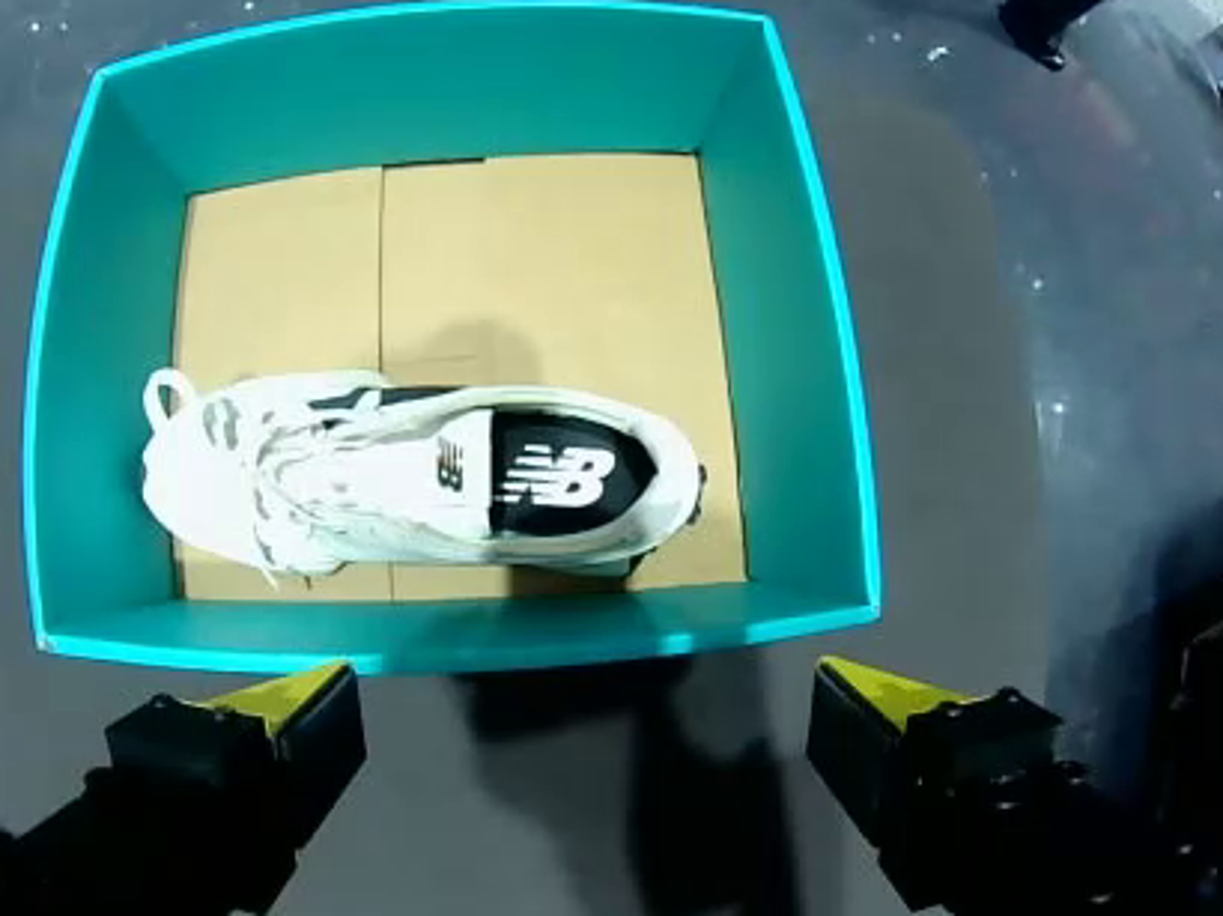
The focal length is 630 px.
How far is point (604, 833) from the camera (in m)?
0.344
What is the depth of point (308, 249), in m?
0.359
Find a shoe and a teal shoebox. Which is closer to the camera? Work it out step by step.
Shoe: at (290, 472), depth ≈ 26.2 cm
Teal shoebox: at (529, 73), depth ≈ 30.1 cm
Compare the depths: 26.2 < 30.1
Closer: shoe
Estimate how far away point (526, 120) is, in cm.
34.4
